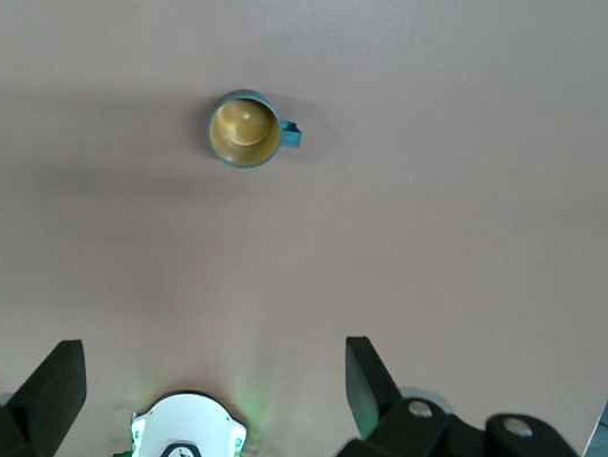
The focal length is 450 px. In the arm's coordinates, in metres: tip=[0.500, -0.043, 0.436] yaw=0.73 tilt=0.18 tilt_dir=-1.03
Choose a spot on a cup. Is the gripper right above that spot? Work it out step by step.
Cup: pixel (246, 131)
Going straight down, the gripper lands at: (244, 132)
Gap right in the image ≈ 0.003 m
Gap up in the image ≈ 0.002 m
Image right, in the arm's axes = (cos(yaw), sin(yaw)) = (cos(0.73), sin(0.73)) = (0.745, 0.667)
Image up, in the arm's axes = (-sin(yaw), cos(yaw)) = (-0.667, 0.745)
Move = gap right × image right + gap up × image up = 0.003 × (0.745, 0.667) + 0.002 × (-0.667, 0.745) = (0.001, 0.003) m
New position = tip + move = (0.500, -0.043) + (0.001, 0.003) = (0.501, -0.040) m
Distance to move = √(0.001² + 0.003²) = 0.003 m
Lined up (within 0.02 m)? 0.003 < 0.02, so yes
